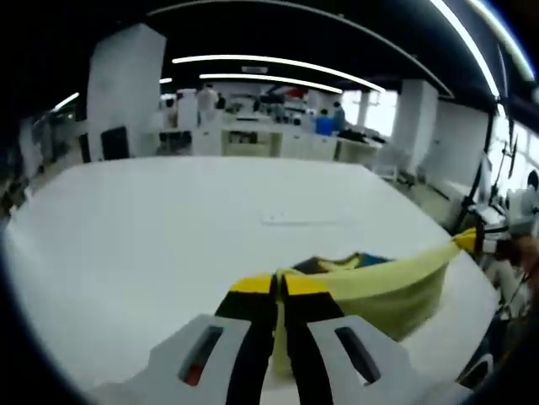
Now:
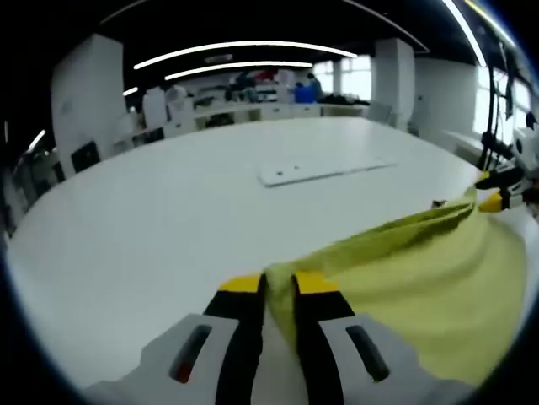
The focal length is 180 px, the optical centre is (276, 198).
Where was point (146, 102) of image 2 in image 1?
[180, 105]
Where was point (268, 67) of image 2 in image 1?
[299, 86]
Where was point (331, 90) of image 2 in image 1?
[355, 121]
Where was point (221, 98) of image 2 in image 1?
[250, 107]
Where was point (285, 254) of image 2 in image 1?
[263, 257]
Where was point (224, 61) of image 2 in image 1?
[259, 72]
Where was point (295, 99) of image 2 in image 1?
[316, 128]
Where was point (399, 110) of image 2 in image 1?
[413, 152]
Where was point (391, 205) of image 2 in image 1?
[326, 248]
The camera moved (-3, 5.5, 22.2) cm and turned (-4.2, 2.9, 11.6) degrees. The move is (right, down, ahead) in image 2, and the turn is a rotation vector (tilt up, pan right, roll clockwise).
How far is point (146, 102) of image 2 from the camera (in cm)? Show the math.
Match in image 1: (180, 105)
Lens distortion: too large to triangulate
Depth by eye ~ 138.3 cm
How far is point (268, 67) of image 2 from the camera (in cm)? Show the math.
Match in image 1: (299, 86)
Lens distortion: too large to triangulate
Depth by eye ~ 495.4 cm
